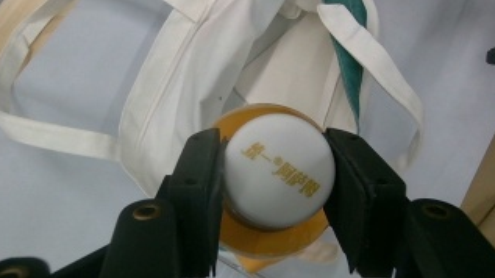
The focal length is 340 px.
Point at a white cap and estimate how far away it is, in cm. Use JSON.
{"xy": [278, 153], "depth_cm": 9.2}
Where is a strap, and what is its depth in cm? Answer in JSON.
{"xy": [36, 133], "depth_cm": 30.1}
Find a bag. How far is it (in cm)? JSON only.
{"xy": [244, 50], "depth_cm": 31.6}
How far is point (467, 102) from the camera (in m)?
0.386
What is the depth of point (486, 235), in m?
0.426
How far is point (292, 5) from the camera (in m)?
0.366
